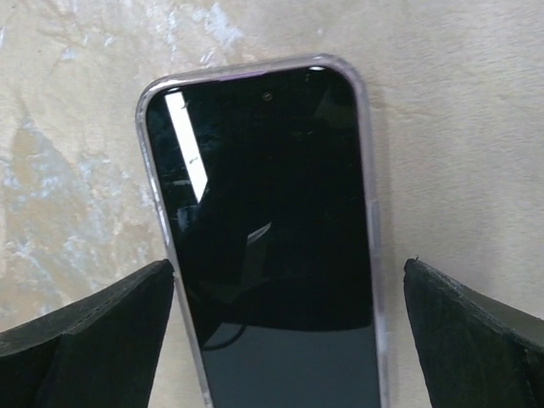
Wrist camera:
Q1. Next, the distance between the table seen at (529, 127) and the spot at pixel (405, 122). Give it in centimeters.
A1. 3.9 cm

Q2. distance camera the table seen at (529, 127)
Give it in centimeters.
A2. 13.0 cm

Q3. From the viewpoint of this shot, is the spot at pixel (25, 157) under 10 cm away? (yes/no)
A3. no

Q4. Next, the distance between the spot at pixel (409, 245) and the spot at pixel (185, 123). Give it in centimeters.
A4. 8.8 cm

